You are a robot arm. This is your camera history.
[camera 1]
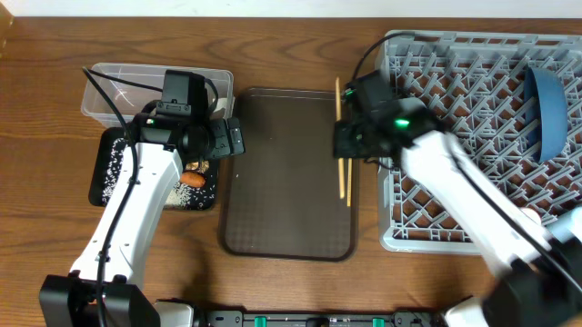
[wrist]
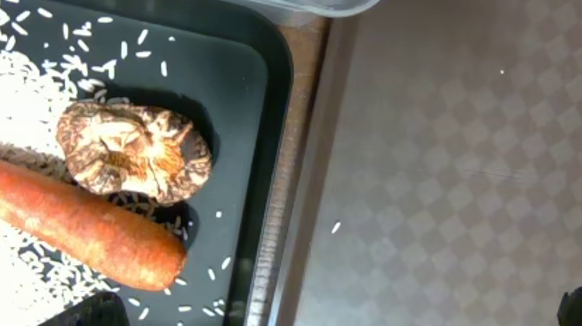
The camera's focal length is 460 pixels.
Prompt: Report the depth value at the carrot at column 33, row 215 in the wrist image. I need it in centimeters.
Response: ~20.4cm

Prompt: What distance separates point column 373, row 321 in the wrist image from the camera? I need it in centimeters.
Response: ~24.6cm

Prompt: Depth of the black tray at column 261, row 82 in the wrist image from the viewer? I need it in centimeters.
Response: ~22.6cm

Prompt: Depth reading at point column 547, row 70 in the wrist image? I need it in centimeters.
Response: ~23.1cm

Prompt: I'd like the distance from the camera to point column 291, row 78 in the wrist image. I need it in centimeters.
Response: ~21.0cm

